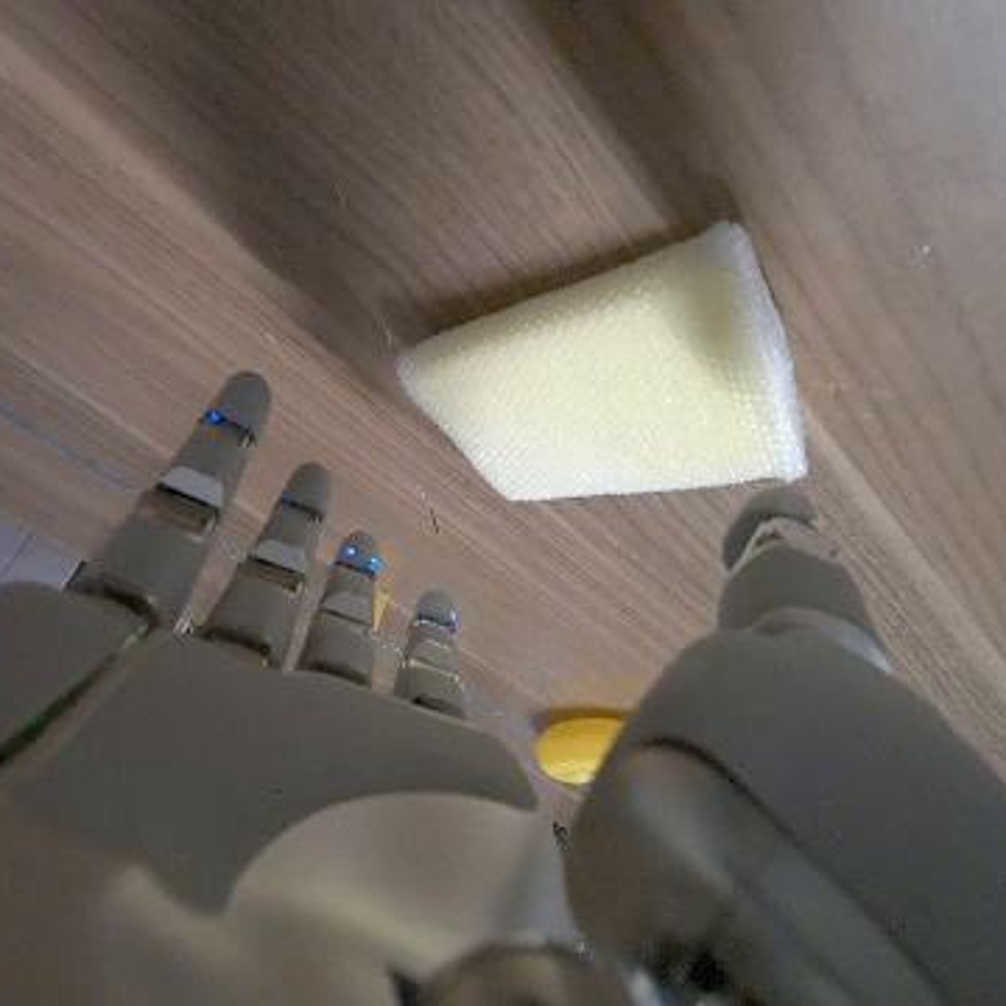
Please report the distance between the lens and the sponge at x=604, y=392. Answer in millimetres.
173 millimetres.
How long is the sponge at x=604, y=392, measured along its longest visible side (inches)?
3.9 inches.
